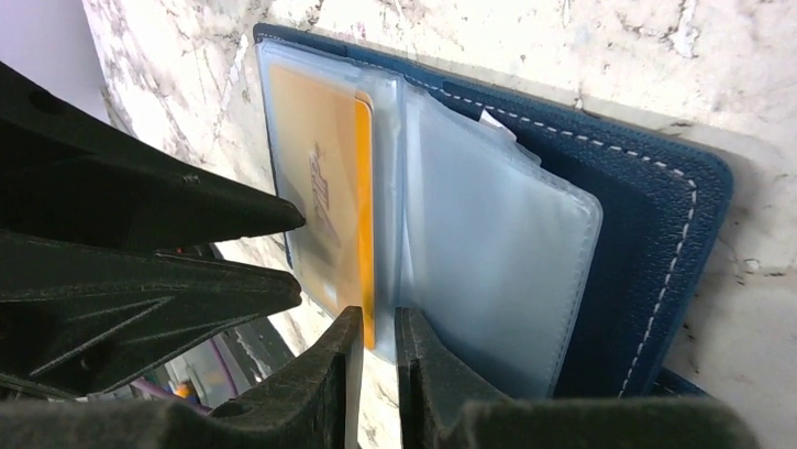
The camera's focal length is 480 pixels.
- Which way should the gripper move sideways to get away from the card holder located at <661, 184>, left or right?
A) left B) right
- A) left
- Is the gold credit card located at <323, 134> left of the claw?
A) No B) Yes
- B) Yes
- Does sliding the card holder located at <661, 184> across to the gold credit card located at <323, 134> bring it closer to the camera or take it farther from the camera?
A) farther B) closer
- A) farther
